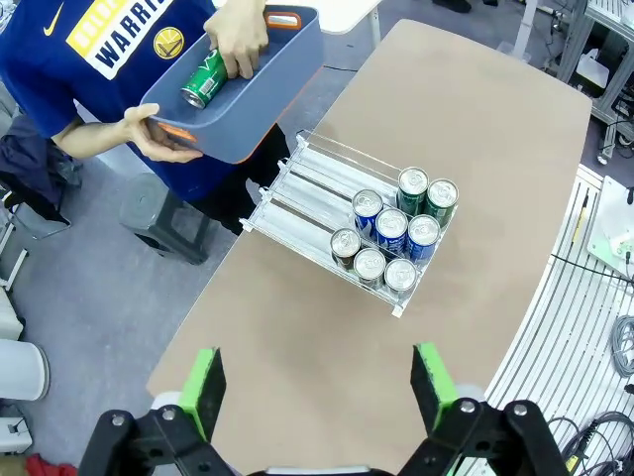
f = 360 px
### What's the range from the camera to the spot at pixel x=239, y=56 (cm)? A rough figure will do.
49 cm

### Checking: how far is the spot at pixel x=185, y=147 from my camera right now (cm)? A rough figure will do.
52 cm

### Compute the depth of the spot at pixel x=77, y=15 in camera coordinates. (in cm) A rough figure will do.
39 cm

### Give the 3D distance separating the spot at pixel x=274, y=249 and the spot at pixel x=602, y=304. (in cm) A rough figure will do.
81 cm

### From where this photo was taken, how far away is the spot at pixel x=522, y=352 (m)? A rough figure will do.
0.69 m

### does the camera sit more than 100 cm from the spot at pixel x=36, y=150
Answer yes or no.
Yes

